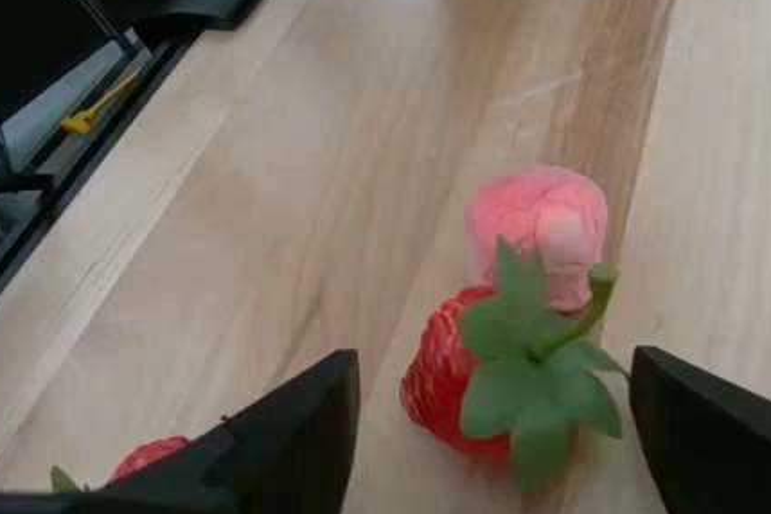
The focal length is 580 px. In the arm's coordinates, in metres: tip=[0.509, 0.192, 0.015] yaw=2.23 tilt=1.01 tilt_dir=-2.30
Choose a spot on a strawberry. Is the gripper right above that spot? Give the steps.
Strawberry: pixel (480, 378)
Where the gripper would land: (492, 371)
Error right in the image: about 0.000 m
Error up in the image: about -0.008 m
Image right, in the arm's axes = (cos(yaw), sin(yaw)) = (cos(2.23), sin(2.23)) = (-0.612, 0.790)
Image up, in the arm's axes = (-sin(yaw), cos(yaw)) = (-0.790, -0.612)
Move = error right * image right + error up * image up = 0.000 * (-0.612, 0.790) + (-0.008) * (-0.790, -0.612) = (0.006, 0.005) m
New position = tip + move = (0.509, 0.192) + (0.006, 0.005) = (0.515, 0.197) m
Distance to move = sqrt(0.006^2 + 0.005^2) = 0.008 m
Lined up (within 0.02 m)? 0.008 < 0.02, so yes
